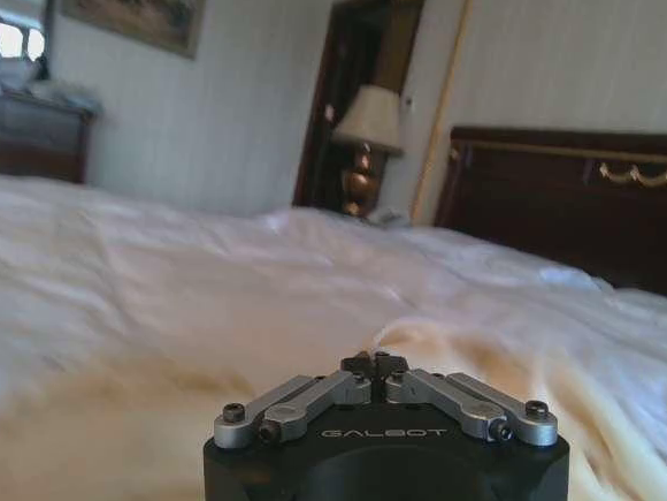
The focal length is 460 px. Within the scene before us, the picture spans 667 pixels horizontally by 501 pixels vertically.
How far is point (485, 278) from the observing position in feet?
3.366

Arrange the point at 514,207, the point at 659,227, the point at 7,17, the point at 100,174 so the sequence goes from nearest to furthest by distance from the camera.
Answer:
the point at 659,227, the point at 514,207, the point at 7,17, the point at 100,174

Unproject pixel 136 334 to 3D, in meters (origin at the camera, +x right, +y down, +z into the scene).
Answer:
(-0.222, 0.095, 0.514)

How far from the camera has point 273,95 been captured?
11.764 feet

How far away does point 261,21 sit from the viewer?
11.171 ft

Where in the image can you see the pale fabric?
(436, 351)

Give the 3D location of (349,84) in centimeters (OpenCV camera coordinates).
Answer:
(12.7, -132.8, 365.7)

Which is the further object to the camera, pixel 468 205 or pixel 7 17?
pixel 7 17

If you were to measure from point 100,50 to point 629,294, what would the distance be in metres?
3.210

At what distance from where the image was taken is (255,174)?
144.53 inches

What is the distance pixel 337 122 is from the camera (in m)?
3.710

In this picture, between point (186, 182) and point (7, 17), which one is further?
point (186, 182)

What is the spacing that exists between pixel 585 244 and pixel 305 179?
97.73 inches

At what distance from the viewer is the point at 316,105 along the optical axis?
12.116ft

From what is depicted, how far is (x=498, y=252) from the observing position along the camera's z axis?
1.679 metres

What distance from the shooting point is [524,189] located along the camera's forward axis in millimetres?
1909

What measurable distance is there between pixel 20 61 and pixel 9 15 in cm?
45.8

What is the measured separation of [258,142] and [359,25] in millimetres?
1190
